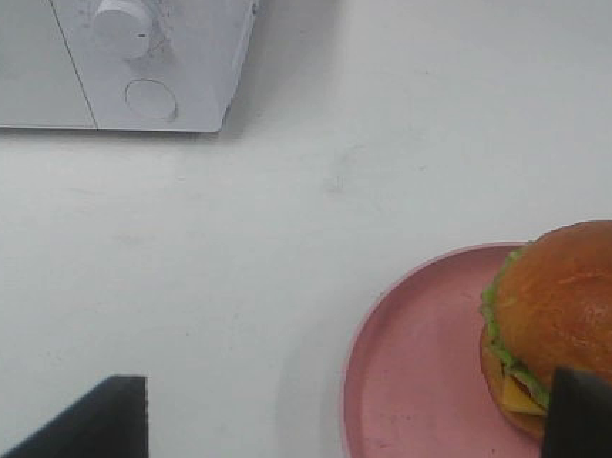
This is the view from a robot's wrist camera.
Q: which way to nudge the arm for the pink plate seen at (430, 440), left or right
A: right
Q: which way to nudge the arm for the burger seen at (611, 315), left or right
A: right
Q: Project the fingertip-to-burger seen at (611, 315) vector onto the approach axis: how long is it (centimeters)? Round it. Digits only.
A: 17
